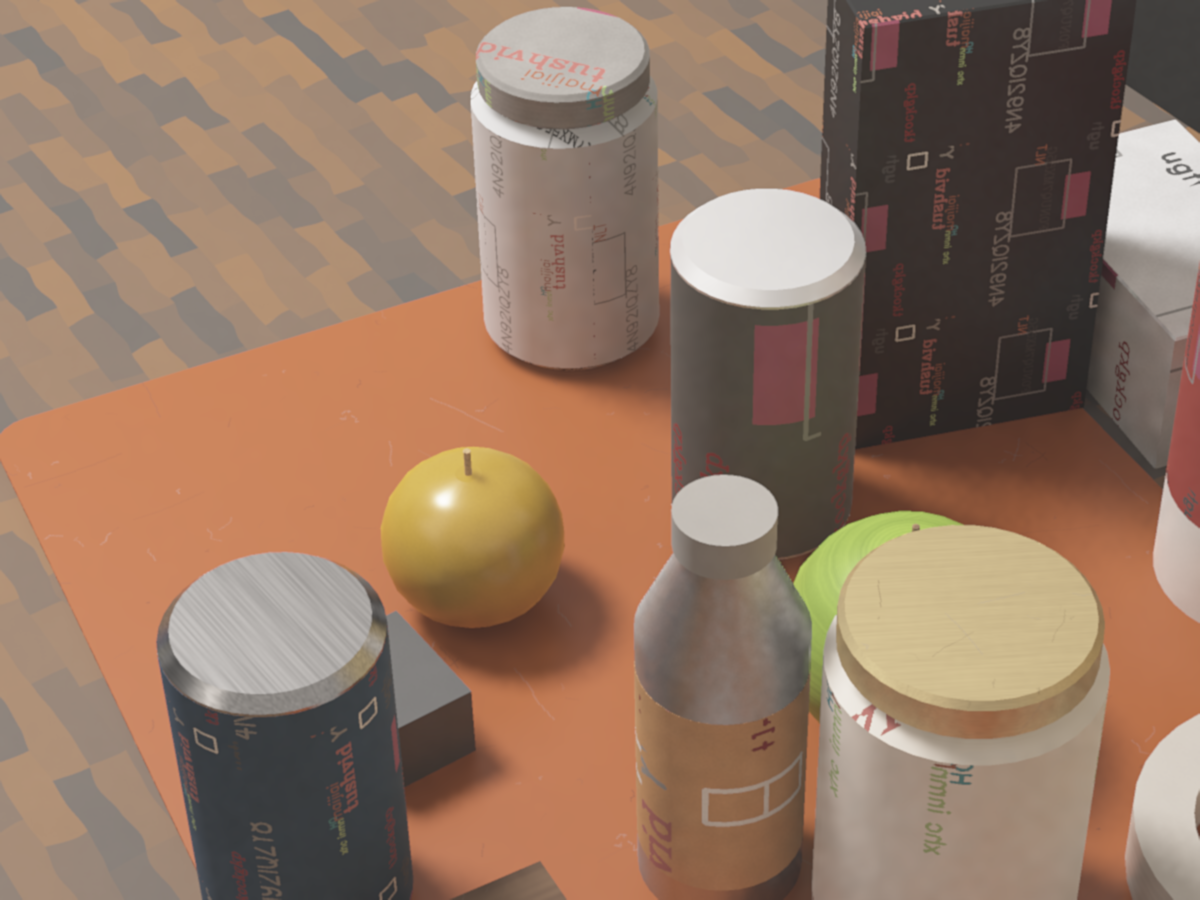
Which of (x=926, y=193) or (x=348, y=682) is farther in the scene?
(x=926, y=193)

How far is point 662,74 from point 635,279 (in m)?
0.215

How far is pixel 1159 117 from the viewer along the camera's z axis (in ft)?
3.800

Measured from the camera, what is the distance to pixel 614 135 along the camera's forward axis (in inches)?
37.71

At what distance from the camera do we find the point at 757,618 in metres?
0.748

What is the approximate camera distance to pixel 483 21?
4.039 feet

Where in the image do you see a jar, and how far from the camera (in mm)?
(959, 722), 714 mm

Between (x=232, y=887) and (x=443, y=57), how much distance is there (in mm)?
528

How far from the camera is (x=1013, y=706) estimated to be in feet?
2.332

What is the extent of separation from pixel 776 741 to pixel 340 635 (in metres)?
0.133

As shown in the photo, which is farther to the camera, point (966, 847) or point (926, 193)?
point (926, 193)

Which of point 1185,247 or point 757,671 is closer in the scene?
point 757,671

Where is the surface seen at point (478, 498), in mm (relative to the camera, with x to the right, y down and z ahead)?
(-41, 16, 886)

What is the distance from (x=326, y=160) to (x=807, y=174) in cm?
20.9

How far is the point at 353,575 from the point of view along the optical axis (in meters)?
0.764

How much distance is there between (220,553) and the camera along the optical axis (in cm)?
95.2

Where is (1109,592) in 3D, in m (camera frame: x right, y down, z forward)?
(0.180, 0.050, 0.927)

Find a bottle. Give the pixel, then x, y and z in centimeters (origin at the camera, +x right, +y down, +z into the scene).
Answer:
(721, 703), at (3.5, 7.3, 75.5)

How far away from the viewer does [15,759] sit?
88.0 centimetres
